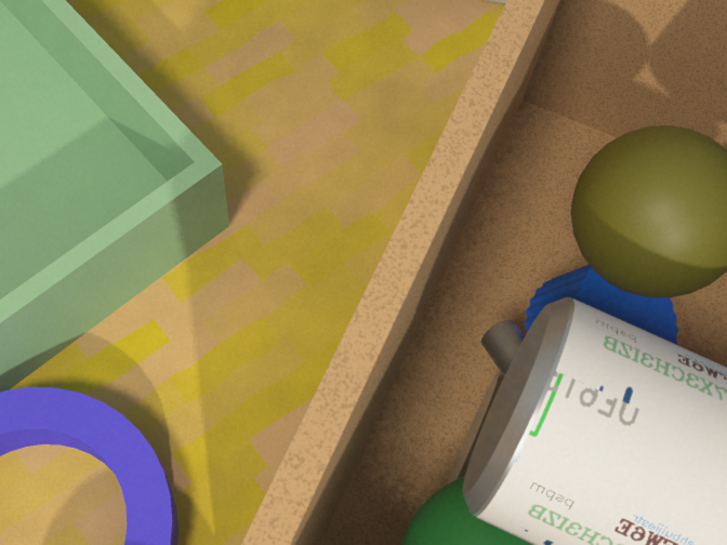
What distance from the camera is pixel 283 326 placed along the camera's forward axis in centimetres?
42.6

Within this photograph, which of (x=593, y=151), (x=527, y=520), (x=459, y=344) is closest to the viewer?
(x=527, y=520)

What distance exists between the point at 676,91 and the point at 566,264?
8.9 cm

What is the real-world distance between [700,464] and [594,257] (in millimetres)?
95

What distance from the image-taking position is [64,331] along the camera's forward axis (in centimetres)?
40.2

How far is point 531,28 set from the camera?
0.290 meters

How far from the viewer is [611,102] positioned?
454 mm

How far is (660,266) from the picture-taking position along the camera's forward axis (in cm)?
30.6

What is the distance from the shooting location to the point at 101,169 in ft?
1.468

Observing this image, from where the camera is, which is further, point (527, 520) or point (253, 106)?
point (253, 106)

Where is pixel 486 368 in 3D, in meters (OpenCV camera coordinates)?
(0.052, 0.041, 0.421)

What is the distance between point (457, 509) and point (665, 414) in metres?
0.079

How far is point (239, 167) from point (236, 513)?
159 mm

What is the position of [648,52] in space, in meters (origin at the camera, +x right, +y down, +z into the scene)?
(0.120, -0.093, 0.417)

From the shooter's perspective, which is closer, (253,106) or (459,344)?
(459,344)

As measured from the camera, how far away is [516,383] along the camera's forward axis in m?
0.267

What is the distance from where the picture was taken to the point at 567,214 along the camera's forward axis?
0.455 meters
